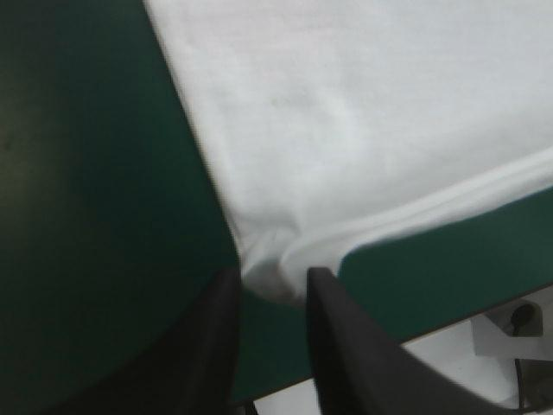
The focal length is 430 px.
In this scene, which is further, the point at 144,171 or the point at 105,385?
the point at 144,171

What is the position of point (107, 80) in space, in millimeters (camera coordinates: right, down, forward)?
(-51, -32, 132)

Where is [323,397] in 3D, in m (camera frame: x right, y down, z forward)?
(0.011, 0.048, 0.098)

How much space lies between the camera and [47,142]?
0.133 metres

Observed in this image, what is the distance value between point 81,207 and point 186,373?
8.9 cm

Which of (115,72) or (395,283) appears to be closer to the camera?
(115,72)

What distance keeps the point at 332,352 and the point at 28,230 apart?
0.106 metres

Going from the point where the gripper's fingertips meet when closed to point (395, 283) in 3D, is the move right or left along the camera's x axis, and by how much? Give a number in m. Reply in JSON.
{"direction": "right", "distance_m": 0.049}

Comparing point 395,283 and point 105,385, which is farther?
point 395,283

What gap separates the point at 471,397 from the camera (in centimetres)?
6.3

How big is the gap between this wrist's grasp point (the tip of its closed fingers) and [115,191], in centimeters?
6.5

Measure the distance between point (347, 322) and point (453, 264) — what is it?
112 millimetres

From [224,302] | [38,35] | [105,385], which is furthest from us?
[38,35]

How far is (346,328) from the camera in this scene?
0.278 ft

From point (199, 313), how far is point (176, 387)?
26mm

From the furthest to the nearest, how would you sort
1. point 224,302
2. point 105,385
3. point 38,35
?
1. point 38,35
2. point 224,302
3. point 105,385

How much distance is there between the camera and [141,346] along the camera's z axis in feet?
0.515

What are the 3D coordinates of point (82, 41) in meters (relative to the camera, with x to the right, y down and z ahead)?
(-0.056, -0.043, 0.128)

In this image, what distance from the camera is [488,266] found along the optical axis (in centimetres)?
18.5

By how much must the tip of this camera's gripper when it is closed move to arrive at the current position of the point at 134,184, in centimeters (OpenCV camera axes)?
(-4.8, -3.2, 2.2)

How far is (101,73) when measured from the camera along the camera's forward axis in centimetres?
13.1

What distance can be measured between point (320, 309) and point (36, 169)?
98 mm

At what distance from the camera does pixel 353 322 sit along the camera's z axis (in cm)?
8.7

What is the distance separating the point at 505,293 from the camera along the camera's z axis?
19.1 centimetres

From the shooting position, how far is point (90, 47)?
0.128m

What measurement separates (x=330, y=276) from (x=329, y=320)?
0.86 inches
